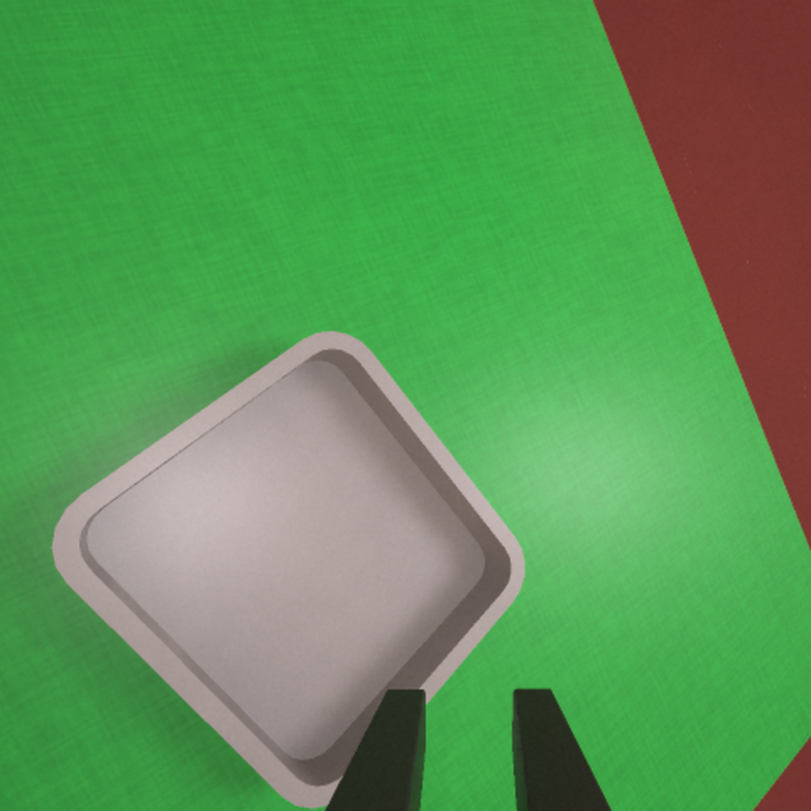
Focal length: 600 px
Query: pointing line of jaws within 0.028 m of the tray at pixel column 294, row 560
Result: No.
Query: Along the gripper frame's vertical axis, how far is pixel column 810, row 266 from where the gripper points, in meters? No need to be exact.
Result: 0.08 m up.
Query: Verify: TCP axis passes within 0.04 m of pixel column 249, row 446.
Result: No.
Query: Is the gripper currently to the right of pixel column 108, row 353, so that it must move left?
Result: Yes.
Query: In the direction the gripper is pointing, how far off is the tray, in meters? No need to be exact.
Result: 0.08 m.
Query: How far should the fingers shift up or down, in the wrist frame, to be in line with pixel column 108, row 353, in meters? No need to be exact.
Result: 0.05 m up.
